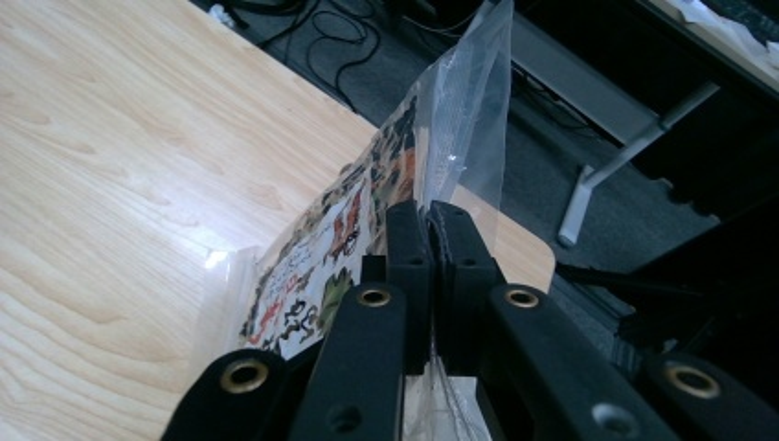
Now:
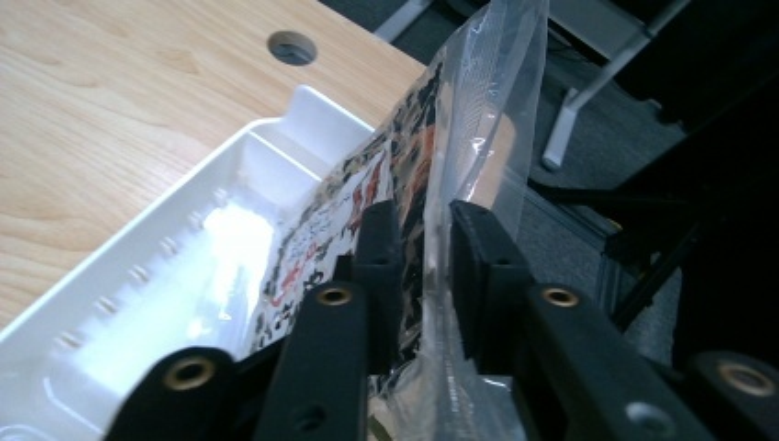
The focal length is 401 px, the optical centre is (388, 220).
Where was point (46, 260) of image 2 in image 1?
[157, 401]
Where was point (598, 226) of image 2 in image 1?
[611, 306]
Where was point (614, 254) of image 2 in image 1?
[628, 337]
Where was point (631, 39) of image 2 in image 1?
[646, 129]
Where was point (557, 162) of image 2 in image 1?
[573, 240]
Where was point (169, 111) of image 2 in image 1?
[258, 247]
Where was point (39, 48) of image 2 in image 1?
[154, 189]
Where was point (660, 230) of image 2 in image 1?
[675, 319]
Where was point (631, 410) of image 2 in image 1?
on the gripper
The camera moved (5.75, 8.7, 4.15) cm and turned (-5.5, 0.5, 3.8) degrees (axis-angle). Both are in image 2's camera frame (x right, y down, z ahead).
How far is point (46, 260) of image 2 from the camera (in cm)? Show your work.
Same point in image 1: (157, 401)
Lens distortion: small
Corrected for the turn = (157, 401) rotated by (5.5, -0.5, -3.8) degrees = (172, 371)
Disparity in x = 172 − 46 = 126 px
Pixels from centre = 172 − 388 = -216 px
Depth = (focal length × move right − pixels from centre × move ahead) / disparity = (401 × 5.75 − (-216) × 4.15) / 126 = (2305.75 − (-896.4)) / 126 = 3202.15 / 126 = 25.4 cm
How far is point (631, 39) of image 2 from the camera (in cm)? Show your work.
Same point in image 1: (646, 129)
Lens distortion: small
Corrected for the turn = (646, 129) rotated by (5.5, -0.5, -3.8) degrees = (640, 71)
Disparity in y = 71 − 39 = 32 px
Pixels from centre = 71 − 220 = -149 px
Depth = (focal length × move down − pixels from centre × move ahead) / disparity = (401 × 8.7 − (-149) × 4.15) / 32 = (3488.7 − (-618.35)) / 32 = 4107.05 / 32 = 128.3 cm
